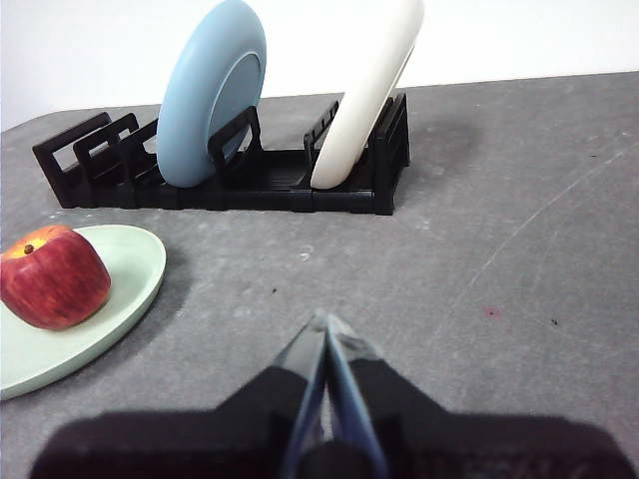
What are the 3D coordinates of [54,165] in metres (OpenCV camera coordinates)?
(-0.310, -0.083, 0.515)

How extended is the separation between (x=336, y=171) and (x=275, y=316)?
145 mm

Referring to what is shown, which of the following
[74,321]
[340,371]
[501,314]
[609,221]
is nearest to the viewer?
[340,371]

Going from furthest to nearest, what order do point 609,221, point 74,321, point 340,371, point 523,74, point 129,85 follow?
point 129,85 → point 523,74 → point 609,221 → point 74,321 → point 340,371

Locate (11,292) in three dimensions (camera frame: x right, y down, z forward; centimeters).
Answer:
(-21.4, 3.7, 30.6)

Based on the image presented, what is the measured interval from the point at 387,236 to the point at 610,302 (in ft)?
0.559

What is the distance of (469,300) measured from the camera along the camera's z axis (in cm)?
31.2

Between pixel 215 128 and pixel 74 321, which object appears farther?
pixel 215 128

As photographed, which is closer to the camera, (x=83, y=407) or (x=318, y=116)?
(x=83, y=407)

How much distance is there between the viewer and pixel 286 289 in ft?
1.157

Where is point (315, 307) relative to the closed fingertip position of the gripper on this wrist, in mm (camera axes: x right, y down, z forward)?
(-9, 25, 196)

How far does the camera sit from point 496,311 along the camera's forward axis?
0.979 feet

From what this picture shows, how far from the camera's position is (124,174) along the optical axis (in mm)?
498

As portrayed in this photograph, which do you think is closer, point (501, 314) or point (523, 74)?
point (501, 314)

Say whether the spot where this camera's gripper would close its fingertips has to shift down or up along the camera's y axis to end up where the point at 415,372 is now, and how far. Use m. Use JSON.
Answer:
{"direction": "down", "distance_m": 0.054}

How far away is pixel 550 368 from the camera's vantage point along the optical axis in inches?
10.09

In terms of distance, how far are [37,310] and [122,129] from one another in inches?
11.95

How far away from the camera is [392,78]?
13.92 inches

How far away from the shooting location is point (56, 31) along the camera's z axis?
2.853ft

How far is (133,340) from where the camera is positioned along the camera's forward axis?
1.081ft

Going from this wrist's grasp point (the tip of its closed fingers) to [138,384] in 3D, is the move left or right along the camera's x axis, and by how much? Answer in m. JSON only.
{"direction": "left", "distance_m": 0.122}

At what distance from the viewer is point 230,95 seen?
1.449 ft

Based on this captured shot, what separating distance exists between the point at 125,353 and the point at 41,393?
0.055m

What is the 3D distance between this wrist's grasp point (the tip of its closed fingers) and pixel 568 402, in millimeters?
175

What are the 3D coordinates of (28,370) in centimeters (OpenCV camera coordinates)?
(-21.0, 9.3, 31.6)

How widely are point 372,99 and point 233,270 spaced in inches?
7.17

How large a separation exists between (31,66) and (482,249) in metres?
0.995
